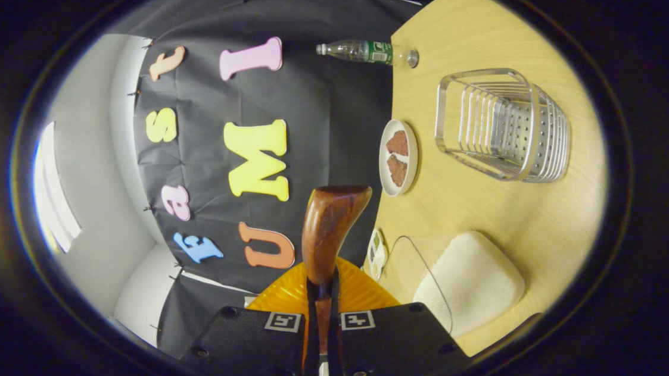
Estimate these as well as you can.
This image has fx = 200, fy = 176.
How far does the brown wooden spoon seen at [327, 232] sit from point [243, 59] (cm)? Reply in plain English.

Measured in 3D, the distance from point [243, 59] to the brown wooden spoon seen at [327, 232] is 78.1 cm.

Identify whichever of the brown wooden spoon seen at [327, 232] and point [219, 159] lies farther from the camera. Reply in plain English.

Of the brown wooden spoon seen at [327, 232] and point [219, 159], the more remote from the camera is point [219, 159].

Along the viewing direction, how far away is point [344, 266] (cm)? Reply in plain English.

From where the picture was taken, point [344, 266] is about 10.9 cm away.

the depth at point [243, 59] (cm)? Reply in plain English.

In camera coordinates, point [243, 59] has a depth of 49.6 cm.

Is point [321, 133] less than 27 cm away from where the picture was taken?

No

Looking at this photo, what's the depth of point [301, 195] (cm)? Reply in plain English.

Seen from the camera, point [301, 195] lies at a depth of 76.6 cm.

